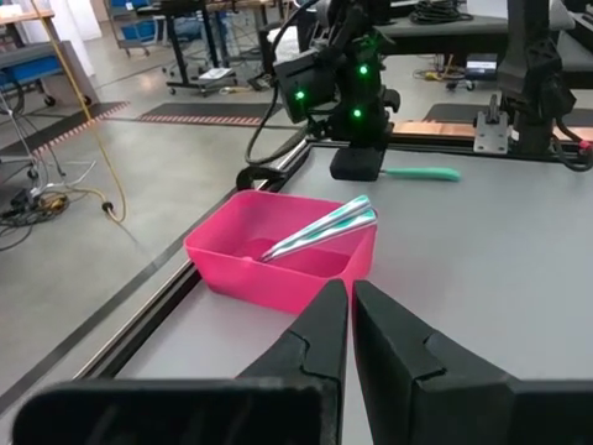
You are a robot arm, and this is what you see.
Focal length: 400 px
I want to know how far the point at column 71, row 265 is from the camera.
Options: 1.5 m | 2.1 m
2.1 m

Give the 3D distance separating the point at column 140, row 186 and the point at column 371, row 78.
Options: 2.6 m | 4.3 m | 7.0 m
2.6 m

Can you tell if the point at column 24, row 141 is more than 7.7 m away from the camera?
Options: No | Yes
No

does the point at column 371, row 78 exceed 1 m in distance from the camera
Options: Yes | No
No

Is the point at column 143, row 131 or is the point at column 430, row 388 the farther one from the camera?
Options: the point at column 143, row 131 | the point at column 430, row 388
the point at column 143, row 131

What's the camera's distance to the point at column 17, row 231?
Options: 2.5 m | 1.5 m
2.5 m

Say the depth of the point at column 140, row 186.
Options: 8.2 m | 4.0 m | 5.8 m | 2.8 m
2.8 m

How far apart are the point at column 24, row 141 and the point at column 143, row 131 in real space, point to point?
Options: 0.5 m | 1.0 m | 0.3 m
1.0 m

